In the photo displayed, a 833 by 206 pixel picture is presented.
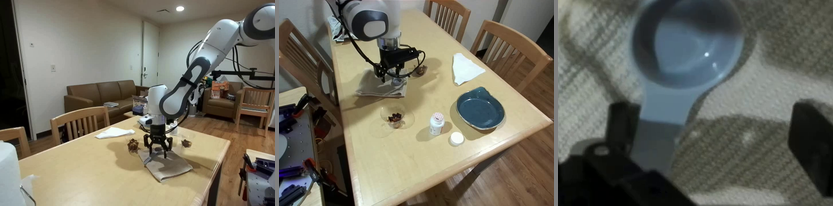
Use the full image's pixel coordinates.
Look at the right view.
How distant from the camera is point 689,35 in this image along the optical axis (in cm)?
14.3

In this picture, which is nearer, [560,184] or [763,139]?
[560,184]

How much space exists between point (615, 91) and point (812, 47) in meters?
0.082

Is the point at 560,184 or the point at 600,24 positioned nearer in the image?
the point at 560,184

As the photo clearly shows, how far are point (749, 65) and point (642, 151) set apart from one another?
5.7 centimetres

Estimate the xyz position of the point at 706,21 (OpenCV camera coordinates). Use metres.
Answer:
(0.004, -0.030, 0.141)

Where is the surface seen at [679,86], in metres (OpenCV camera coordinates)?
(-0.006, -0.006, 0.143)

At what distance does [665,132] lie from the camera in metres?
0.151

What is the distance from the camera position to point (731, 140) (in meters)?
0.177

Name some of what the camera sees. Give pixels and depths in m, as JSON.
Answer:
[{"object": "grey-blue spoon", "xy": [666, 104], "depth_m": 0.145}]

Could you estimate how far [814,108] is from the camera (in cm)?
16.6

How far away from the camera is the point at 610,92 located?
0.152 metres

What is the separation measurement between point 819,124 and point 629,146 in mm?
71

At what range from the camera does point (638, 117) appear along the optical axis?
149 mm

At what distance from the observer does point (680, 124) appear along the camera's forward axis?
15.0 centimetres

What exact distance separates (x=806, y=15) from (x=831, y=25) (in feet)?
0.041

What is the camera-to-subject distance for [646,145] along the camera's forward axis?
5.99 inches
